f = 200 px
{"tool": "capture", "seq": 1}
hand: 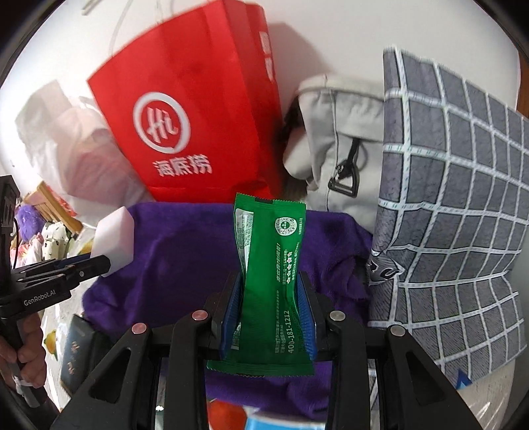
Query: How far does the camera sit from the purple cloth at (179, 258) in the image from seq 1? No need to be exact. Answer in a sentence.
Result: The z-distance from the camera to the purple cloth at (179, 258) in the image from seq 1 is 10 inches.
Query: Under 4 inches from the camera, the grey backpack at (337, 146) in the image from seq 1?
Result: no
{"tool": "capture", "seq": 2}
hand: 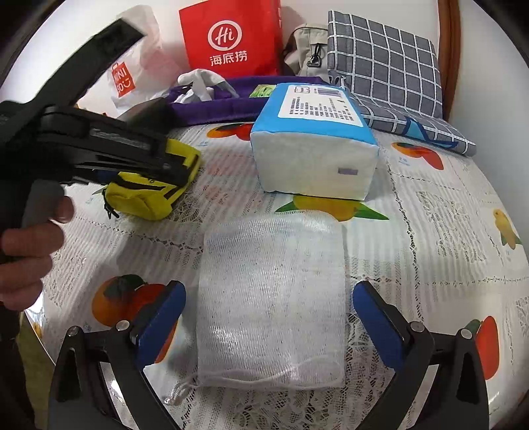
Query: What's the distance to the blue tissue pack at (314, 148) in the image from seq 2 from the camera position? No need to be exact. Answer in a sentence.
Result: In camera coordinates, the blue tissue pack at (314, 148) in the image from seq 2 has a depth of 5 inches.
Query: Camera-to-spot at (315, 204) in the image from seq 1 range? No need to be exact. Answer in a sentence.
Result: The spot at (315, 204) in the image from seq 1 has a depth from the camera of 10 inches.
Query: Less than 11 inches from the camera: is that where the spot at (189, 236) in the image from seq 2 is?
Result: yes
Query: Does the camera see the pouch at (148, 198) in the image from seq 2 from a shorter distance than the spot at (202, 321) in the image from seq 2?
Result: no
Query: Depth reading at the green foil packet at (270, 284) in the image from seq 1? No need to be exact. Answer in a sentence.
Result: The estimated depth of the green foil packet at (270, 284) in the image from seq 1 from the camera is 4 inches.
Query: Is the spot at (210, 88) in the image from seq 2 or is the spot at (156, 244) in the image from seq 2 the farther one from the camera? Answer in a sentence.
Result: Of the spot at (210, 88) in the image from seq 2 and the spot at (156, 244) in the image from seq 2, the more distant from the viewpoint is the spot at (210, 88) in the image from seq 2.
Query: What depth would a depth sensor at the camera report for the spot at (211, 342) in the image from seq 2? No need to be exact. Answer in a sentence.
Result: The image puts the spot at (211, 342) in the image from seq 2 at a depth of 4 inches.
